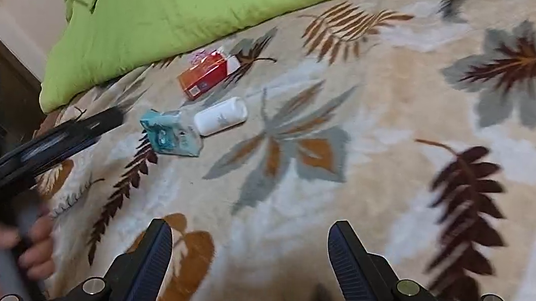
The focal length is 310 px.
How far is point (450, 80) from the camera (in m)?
0.25
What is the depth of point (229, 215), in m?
0.28
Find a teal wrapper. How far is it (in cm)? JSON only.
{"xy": [170, 138], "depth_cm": 36.0}
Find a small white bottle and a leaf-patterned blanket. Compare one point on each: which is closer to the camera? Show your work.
Small white bottle: at (221, 115), depth ≈ 34.4 cm
Leaf-patterned blanket: at (381, 149), depth ≈ 24.1 cm
Compare the depths: 24.1 < 34.4
Closer to the camera: leaf-patterned blanket
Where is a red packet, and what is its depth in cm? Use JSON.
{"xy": [205, 79], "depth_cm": 43.2}
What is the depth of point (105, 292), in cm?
7.3
